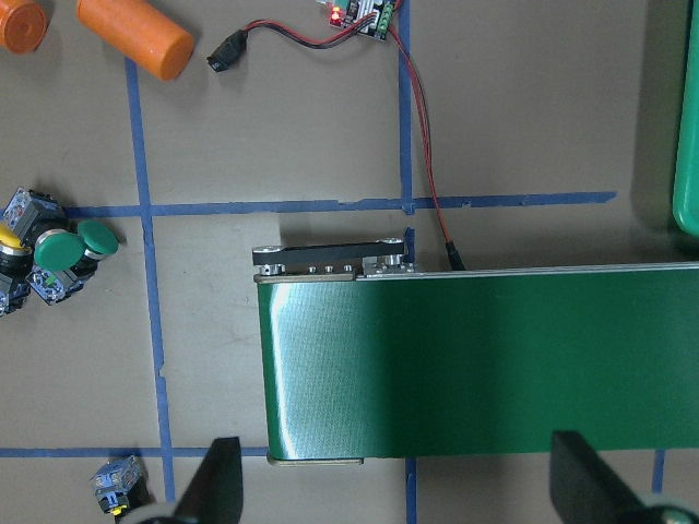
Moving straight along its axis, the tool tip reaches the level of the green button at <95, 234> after twenty-nine centimetres.
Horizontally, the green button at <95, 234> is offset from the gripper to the left.
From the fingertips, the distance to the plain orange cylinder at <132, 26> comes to thirty-nine centimetres.
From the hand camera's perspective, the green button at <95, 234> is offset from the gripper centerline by five centimetres up.
